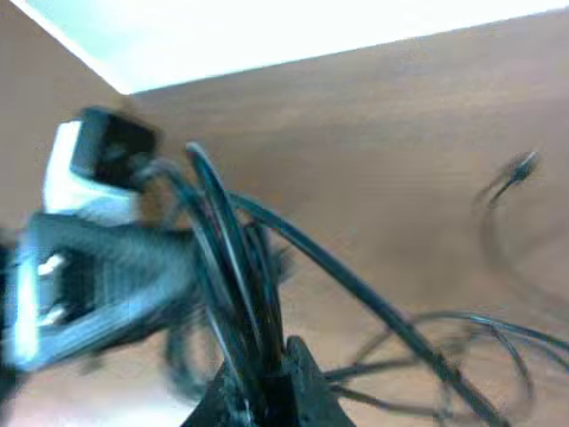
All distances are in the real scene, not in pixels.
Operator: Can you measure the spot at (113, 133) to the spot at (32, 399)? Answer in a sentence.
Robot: The vector from the spot at (113, 133) to the spot at (32, 399) has a length of 585 mm.
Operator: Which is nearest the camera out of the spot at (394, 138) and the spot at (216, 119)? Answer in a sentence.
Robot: Depth-wise, of the spot at (394, 138) and the spot at (216, 119), the nearer is the spot at (394, 138).
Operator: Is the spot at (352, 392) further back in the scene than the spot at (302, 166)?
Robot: Nope
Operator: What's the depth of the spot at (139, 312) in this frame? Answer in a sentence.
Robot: In camera coordinates, the spot at (139, 312) has a depth of 148 mm.
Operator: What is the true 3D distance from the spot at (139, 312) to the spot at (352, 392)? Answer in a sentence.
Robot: The distance of the spot at (139, 312) from the spot at (352, 392) is about 277 mm.
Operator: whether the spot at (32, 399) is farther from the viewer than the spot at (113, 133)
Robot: Yep
